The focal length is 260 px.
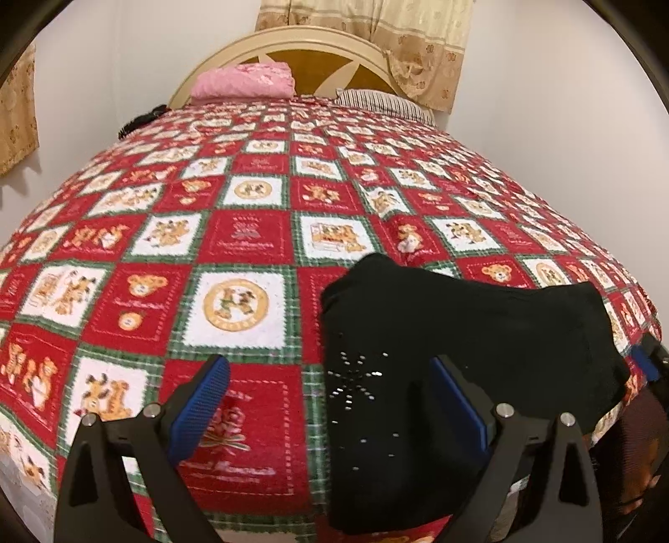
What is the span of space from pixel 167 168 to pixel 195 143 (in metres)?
0.149

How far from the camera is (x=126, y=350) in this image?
0.465 feet

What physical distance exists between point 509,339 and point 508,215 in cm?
33.6

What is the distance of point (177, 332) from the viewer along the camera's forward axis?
16.2 centimetres

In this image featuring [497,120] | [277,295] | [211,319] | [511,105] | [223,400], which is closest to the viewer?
[223,400]

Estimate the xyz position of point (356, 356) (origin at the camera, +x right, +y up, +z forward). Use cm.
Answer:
(1.6, -3.9, 13.7)

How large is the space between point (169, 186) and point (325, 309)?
0.322 m

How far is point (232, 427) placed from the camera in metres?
0.126

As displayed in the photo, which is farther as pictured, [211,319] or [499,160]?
[499,160]

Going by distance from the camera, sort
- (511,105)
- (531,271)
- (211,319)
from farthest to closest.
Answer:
(511,105) → (531,271) → (211,319)

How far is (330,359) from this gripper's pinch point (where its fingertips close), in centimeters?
1.8

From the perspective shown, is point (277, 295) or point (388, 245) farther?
point (388, 245)

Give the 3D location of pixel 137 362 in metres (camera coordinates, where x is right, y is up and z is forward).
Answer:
(-0.133, -0.054, 0.138)

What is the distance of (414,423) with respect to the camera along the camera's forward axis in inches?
4.37

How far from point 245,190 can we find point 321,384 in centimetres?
27.3

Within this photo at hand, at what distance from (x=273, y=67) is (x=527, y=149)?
5.911ft

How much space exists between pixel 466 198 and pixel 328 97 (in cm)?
149.0

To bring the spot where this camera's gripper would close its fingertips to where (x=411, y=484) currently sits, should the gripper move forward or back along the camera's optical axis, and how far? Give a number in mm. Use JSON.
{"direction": "back", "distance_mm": 41}

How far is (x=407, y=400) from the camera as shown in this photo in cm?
11.9

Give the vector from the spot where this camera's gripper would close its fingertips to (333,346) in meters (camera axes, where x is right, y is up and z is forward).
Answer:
(0.004, -0.001, 0.017)

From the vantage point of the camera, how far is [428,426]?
0.108 m

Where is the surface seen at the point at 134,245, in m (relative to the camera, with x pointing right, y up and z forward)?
(-0.210, 0.044, 0.220)

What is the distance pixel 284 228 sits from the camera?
10.55 inches

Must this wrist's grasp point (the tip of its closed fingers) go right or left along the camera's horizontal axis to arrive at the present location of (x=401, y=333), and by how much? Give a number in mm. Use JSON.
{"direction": "right", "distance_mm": 43}

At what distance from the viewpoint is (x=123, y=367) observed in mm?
133

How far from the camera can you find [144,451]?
45 millimetres

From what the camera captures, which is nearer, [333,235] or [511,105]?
[333,235]
